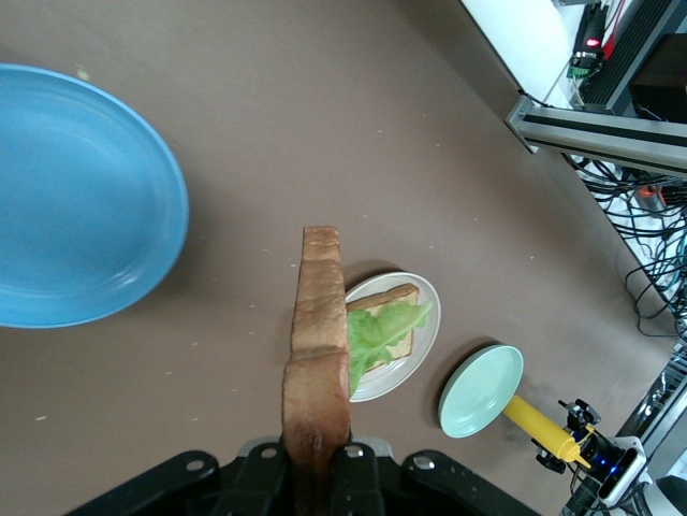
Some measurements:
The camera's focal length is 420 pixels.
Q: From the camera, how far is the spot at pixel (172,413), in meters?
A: Estimated at 0.462 m.
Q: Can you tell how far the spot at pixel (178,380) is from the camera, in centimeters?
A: It's about 45.0 cm away.
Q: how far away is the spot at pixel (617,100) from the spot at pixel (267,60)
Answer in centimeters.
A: ~47.8 cm
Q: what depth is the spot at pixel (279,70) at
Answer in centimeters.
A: Estimated at 37.5 cm.
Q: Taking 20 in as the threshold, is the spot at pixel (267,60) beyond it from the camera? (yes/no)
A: No
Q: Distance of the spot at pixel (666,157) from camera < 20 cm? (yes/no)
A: No
